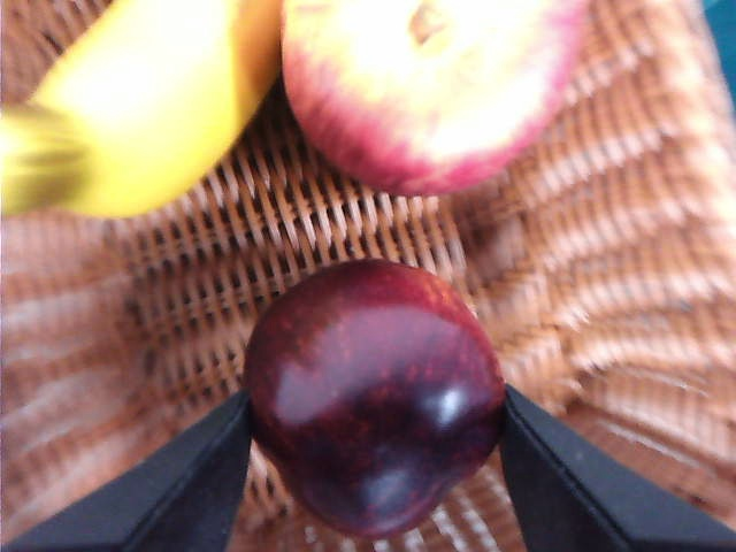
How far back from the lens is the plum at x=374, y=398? 4.0 in
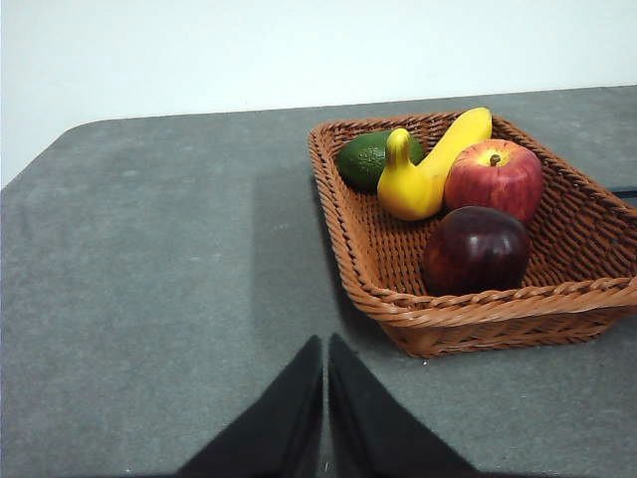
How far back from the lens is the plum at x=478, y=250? 10.4 in
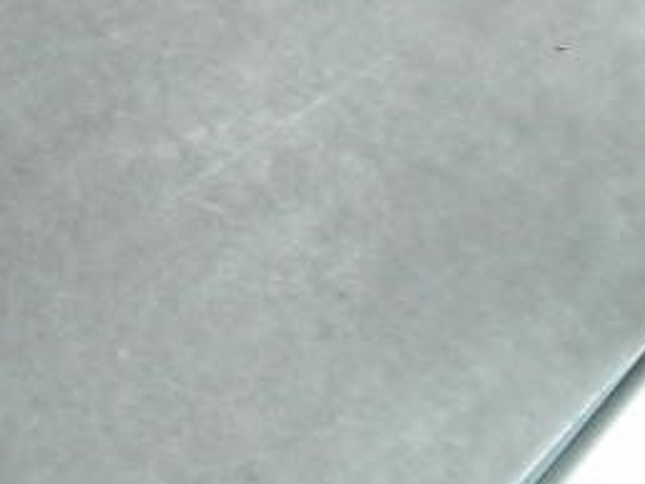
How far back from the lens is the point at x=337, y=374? 14.7 in
